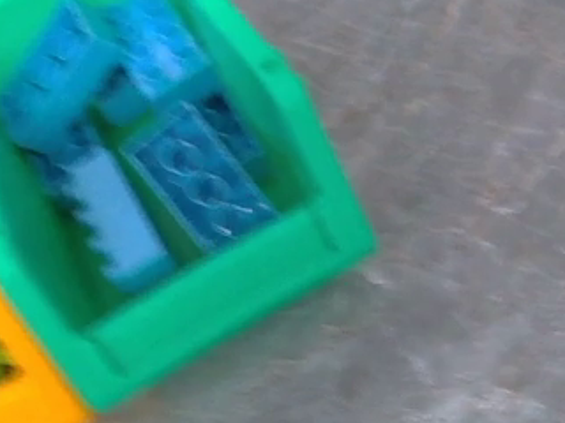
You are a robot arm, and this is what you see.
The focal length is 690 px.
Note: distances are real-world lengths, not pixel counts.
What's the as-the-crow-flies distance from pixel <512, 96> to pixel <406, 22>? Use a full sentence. The Euclidean distance from pixel <512, 96> to pixel <406, 22> measures 6.7 centimeters.
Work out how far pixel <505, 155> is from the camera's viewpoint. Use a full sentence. Relative to the camera, pixel <505, 155> sits at a depth of 29.1 centimeters.
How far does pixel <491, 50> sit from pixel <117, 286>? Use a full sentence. The vector from pixel <117, 286> to pixel <491, 50> has a length of 19.7 centimeters.
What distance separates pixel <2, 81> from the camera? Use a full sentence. In camera coordinates, pixel <2, 81> has a depth of 32.0 centimeters.
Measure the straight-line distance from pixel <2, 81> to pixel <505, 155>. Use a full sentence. Going straight from pixel <2, 81> to pixel <505, 155> covers 22.9 centimeters.
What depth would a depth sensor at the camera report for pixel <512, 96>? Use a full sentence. Pixel <512, 96> appears at a camera distance of 30.5 centimeters.
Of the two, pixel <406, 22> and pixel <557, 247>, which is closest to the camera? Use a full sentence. In this photo, of pixel <406, 22> and pixel <557, 247>, the one closer to the camera is pixel <557, 247>.
